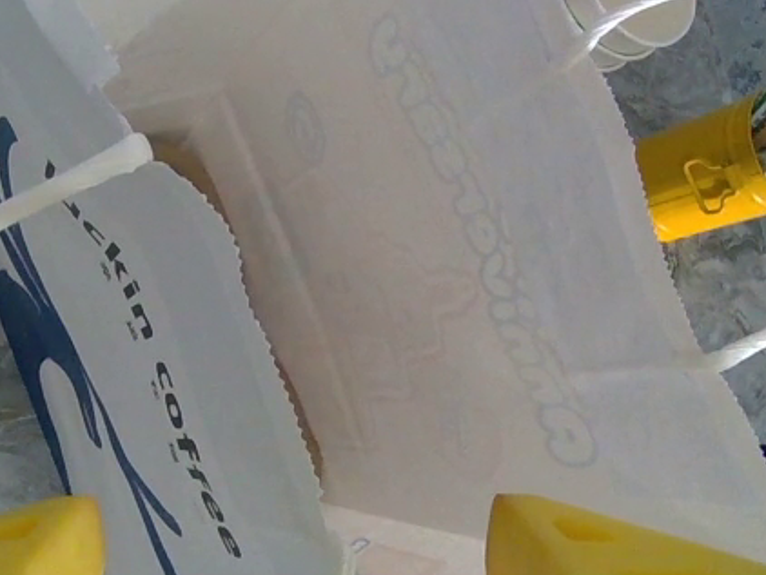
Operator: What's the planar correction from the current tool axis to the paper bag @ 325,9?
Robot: Right: 1.0 cm / up: 4.9 cm.
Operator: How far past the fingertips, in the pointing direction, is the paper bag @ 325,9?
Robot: Around 17.0 cm.
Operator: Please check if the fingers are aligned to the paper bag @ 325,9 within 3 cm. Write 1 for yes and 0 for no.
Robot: 0
